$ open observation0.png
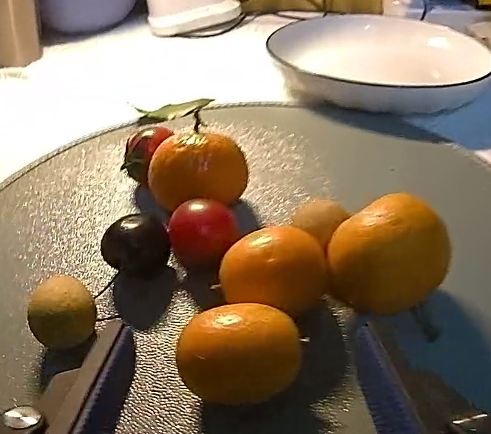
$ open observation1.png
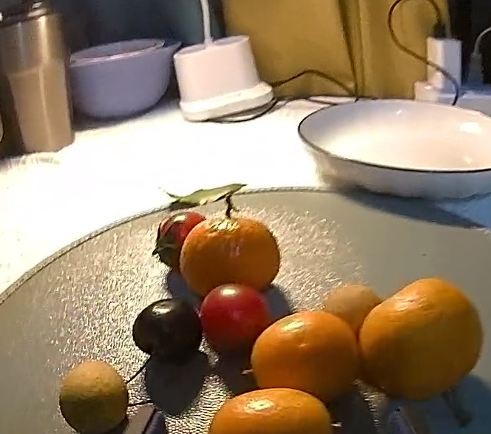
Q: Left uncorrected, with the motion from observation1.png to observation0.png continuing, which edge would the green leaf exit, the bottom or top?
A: top
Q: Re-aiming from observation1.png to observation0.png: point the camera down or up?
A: down
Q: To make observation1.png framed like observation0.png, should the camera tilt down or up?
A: down
